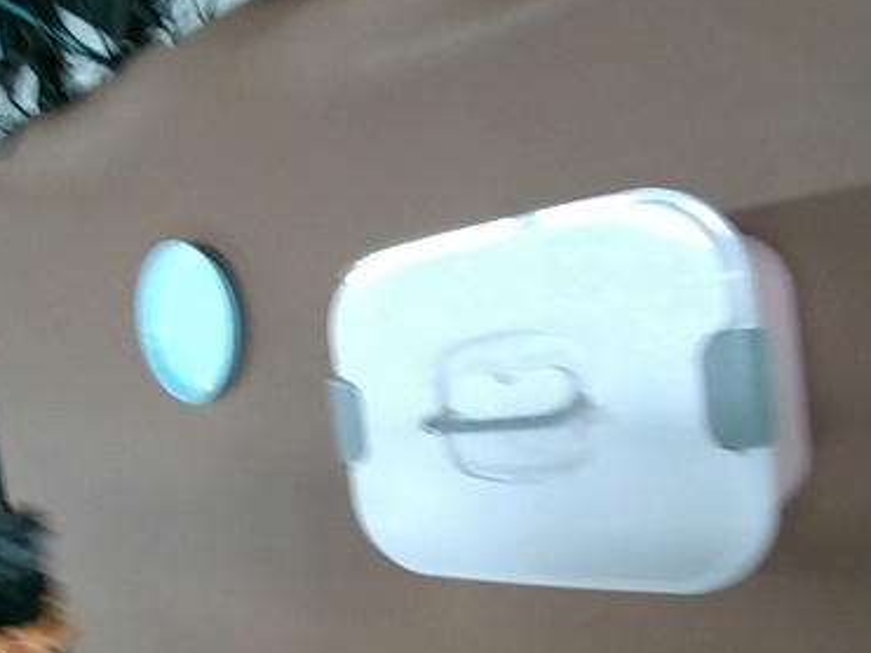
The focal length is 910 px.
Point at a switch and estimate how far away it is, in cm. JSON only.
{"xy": [186, 322], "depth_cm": 106.5}
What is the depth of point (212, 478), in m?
1.094
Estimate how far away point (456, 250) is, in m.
0.611
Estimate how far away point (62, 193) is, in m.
1.216
